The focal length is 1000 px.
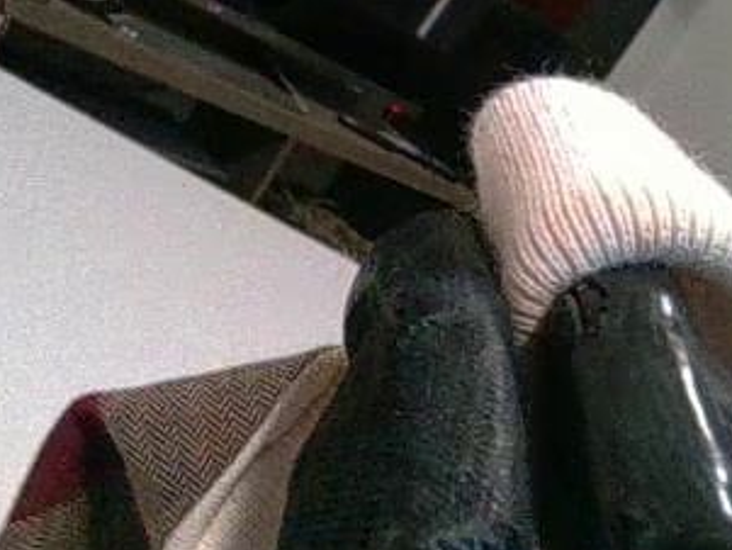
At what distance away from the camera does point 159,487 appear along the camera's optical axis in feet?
0.38

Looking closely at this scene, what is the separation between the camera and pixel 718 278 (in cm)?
7.9

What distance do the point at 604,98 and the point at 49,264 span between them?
38.5cm

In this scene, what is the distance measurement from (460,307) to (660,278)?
16mm

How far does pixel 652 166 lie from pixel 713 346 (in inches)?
0.64

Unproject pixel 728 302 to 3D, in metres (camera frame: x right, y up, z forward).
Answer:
(0.030, -0.002, 0.080)

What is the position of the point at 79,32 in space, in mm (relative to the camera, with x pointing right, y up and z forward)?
(-389, 328, 1345)

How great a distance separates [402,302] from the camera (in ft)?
0.25

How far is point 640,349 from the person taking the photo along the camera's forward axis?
0.231 feet

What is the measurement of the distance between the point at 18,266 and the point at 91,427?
1.040 ft

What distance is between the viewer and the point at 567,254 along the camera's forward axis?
3.12 inches

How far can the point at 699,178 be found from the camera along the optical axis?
3.33 inches

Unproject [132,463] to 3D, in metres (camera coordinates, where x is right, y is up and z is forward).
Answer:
(-0.028, -0.022, 0.122)

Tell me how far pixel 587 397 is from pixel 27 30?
1377 mm

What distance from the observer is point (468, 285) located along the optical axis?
0.08m

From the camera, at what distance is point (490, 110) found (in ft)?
0.33

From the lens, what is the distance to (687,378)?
6.8 cm
